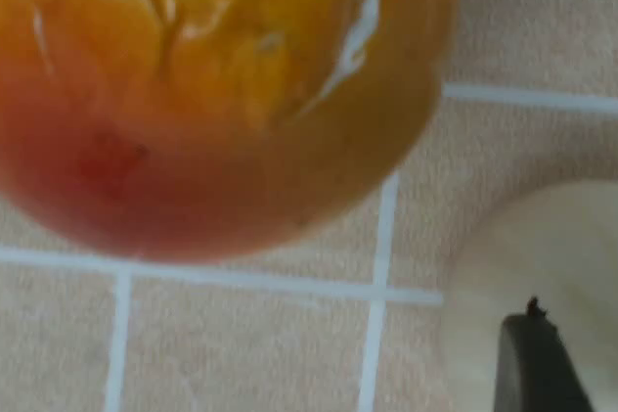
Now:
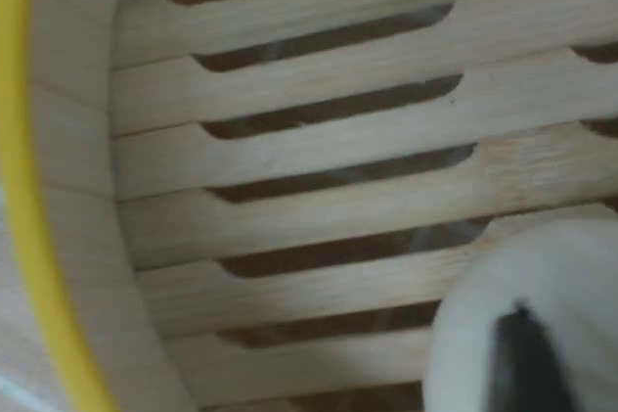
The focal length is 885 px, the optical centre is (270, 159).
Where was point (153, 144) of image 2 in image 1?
out of view
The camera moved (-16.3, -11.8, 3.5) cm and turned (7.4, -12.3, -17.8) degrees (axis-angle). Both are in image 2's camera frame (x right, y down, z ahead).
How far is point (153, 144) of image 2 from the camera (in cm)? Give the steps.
In image 1: out of view, so can't triangulate
Depth ~ 18.3 cm
